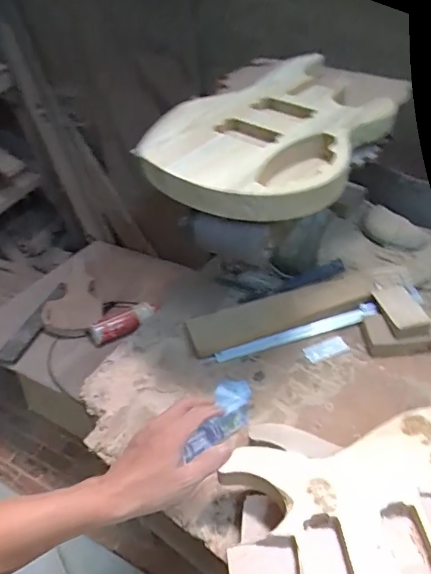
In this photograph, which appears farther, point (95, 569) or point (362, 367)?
point (95, 569)

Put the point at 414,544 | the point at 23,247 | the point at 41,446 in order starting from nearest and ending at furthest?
the point at 414,544, the point at 41,446, the point at 23,247

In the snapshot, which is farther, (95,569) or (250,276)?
(95,569)

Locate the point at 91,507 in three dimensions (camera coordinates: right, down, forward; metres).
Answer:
(-0.117, 0.208, 0.419)

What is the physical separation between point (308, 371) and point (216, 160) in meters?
0.371

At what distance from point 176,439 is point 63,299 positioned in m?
0.992

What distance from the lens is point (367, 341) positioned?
737 millimetres

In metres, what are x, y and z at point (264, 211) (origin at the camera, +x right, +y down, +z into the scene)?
(0.062, -0.096, 0.567)

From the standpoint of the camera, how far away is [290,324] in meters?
0.793

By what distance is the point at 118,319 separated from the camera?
1284 millimetres

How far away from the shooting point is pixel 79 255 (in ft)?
5.308

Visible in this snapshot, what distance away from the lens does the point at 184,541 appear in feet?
3.455

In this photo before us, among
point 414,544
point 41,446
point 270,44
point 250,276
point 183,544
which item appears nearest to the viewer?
point 414,544

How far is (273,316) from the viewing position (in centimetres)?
80.4

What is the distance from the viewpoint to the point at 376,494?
0.507 meters

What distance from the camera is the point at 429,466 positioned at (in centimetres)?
52.3

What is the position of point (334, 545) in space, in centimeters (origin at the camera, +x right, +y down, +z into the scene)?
(13.2, 28.6, 49.2)

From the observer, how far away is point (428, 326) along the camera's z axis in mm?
727

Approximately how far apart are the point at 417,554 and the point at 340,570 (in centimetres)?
8.5

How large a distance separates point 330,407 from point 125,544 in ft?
2.666

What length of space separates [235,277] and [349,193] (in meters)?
0.338

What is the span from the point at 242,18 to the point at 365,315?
77.2cm

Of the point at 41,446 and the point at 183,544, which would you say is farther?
the point at 41,446
